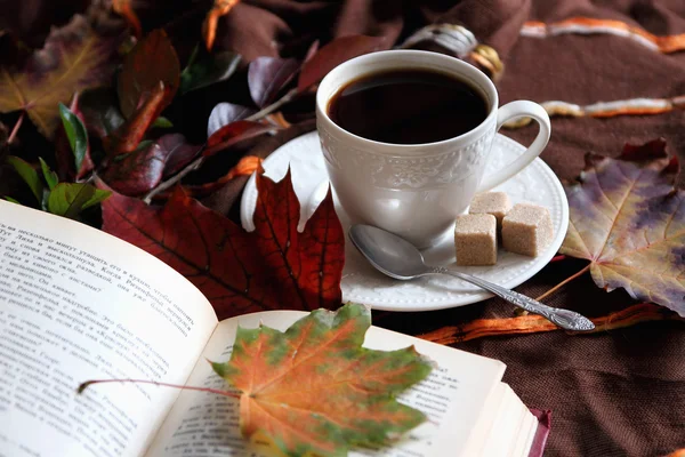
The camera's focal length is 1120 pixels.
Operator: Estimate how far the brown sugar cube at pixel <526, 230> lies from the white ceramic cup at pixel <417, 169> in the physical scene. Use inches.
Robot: 2 in
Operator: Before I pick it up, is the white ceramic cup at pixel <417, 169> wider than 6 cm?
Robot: yes
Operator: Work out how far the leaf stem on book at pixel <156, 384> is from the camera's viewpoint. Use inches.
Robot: 17 in
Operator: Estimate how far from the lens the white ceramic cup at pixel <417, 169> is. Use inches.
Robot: 19 in
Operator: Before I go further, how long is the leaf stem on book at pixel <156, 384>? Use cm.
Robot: 6 cm
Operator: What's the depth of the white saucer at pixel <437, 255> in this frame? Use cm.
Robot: 53 cm
